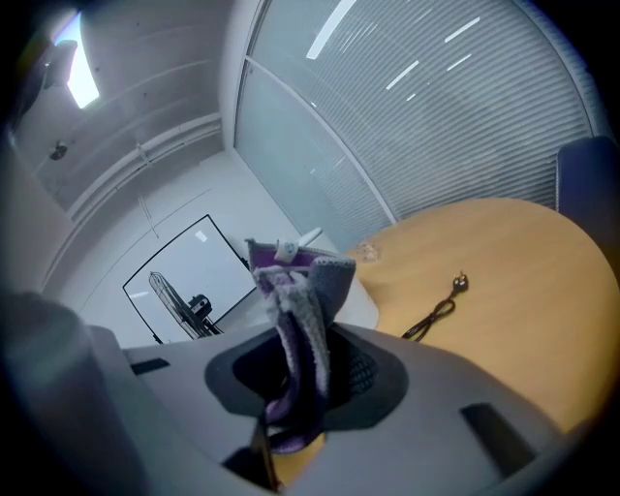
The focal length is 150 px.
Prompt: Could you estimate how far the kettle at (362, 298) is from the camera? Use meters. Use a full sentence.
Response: From the lens, the kettle at (362, 298) is about 0.301 meters away.

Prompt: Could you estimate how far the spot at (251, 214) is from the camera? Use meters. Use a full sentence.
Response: From the lens, the spot at (251, 214) is about 1.717 meters away.

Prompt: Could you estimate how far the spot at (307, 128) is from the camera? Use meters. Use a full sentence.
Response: From the lens, the spot at (307, 128) is about 0.811 meters away.

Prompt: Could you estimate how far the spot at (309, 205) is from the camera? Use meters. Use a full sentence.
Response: From the lens, the spot at (309, 205) is about 1.318 meters away.

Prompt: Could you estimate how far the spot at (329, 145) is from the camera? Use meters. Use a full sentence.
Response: From the lens, the spot at (329, 145) is about 0.801 meters away.

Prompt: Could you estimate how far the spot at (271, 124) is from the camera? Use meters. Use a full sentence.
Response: From the lens, the spot at (271, 124) is about 0.967 meters away.

